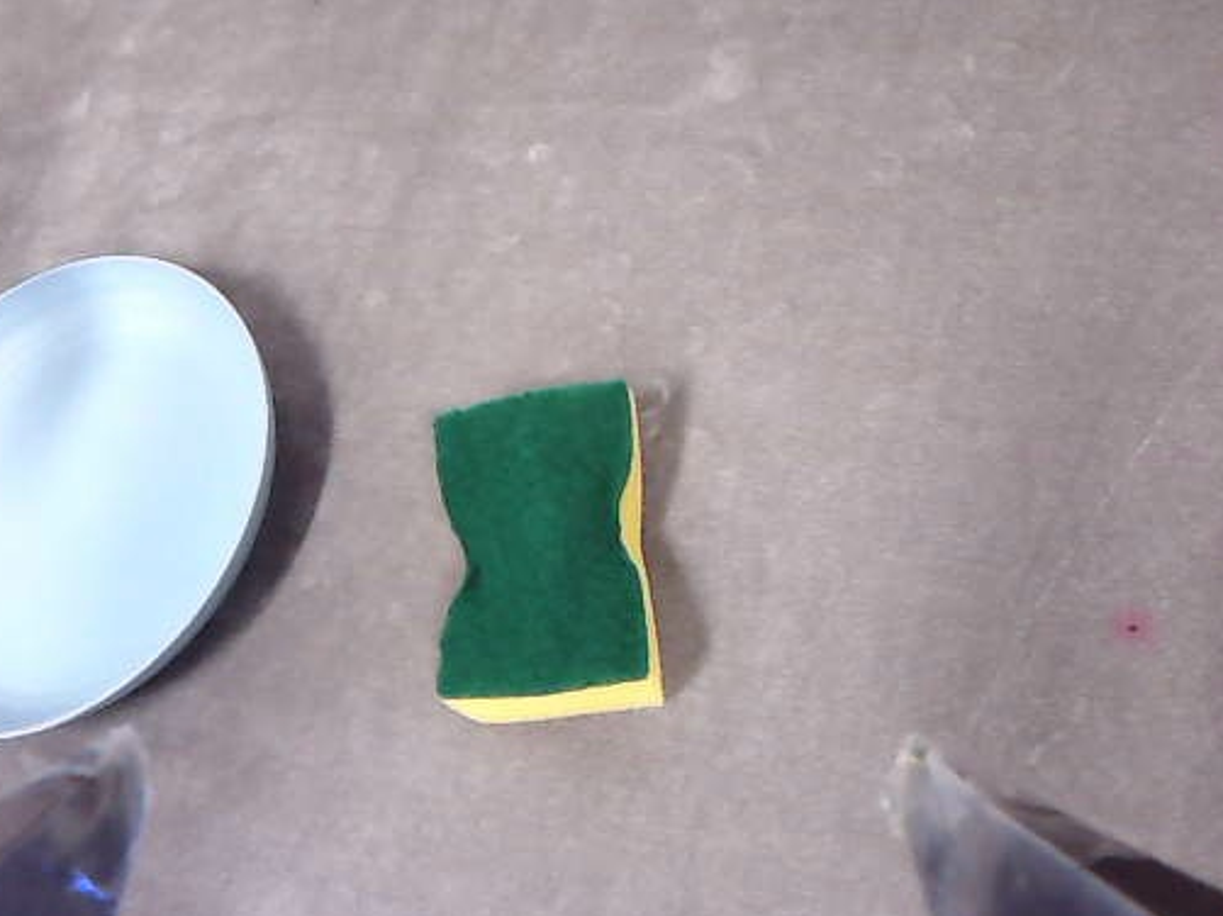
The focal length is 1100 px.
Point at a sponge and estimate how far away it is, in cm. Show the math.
Position in the image: (549, 627)
Endpoints: (523, 396), (553, 717)
Size in the image = √((553 − 523)² + (717 − 396)²) = 322 px
Physical size ≈ 10.3 cm
Depth = focal length × physical size ÷ size in the image = 1100 × 10.3 ÷ 322 = 35.2 cm
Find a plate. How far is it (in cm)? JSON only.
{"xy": [52, 517], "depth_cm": 44.5}
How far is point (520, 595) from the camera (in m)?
0.34
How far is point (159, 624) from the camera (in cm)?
40.8
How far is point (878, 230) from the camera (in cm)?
37.2
